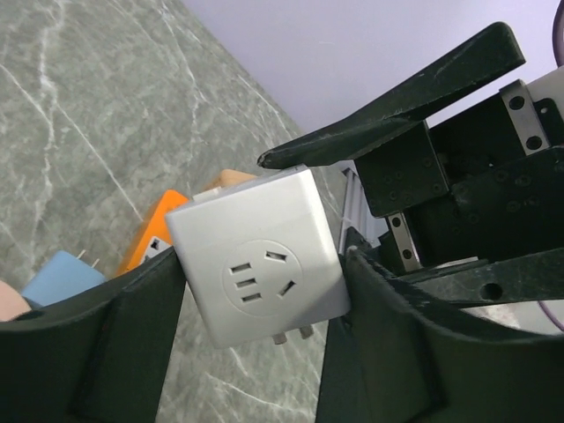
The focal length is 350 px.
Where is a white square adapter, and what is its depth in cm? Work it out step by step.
Location: (253, 244)
Endpoints: (188, 282), (331, 237)
Size in the image = √((331 − 188)² + (282 − 237)²) = 150 px
True size ≈ 5.7 cm
Depth = focal length × true size ÷ size in the image = 350 × 5.7 ÷ 150 = 13.3 cm
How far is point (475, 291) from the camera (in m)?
0.144
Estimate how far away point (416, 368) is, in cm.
7.4
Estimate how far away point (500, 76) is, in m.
0.145
